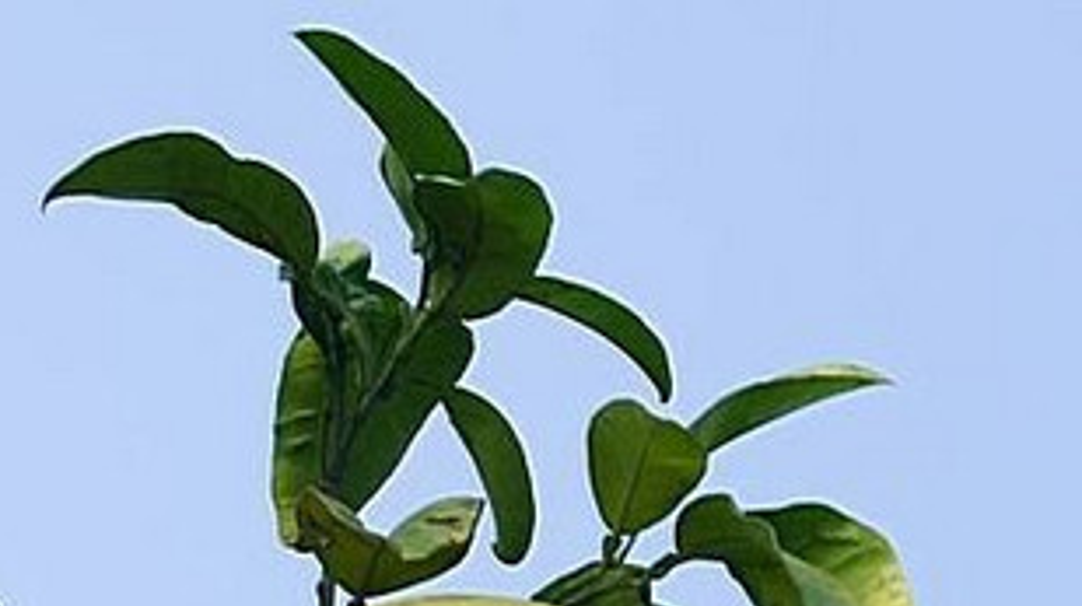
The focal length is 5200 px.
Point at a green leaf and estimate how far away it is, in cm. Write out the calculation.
Pixel: (204, 190)
Edges: (89, 159), (320, 236)
Span in pixels = √((320 − 89)² + (236 − 159)²) = 243 px
Physical span ≈ 7.7 cm
Depth = focal length × physical span ÷ span in pixels = 5200 × 7.7 ÷ 243 = 164.8 cm
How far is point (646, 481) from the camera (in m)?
1.605
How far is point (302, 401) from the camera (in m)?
1.732
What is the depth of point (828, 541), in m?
1.646
